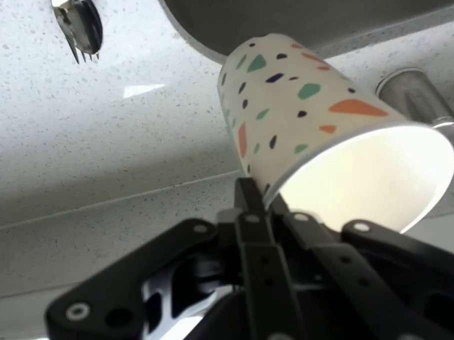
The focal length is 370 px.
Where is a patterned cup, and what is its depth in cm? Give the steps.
Location: (356, 163)
Edges: (217, 84), (425, 215)
Span in the image = √((425 − 217)² + (215 − 84)²) = 246 px
Actual span ≈ 12.6 cm
Depth = focal length × actual span / span in the image = 370 × 12.6 / 246 = 19.0 cm
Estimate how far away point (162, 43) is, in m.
0.305
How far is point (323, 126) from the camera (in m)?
0.139
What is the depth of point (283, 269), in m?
0.094
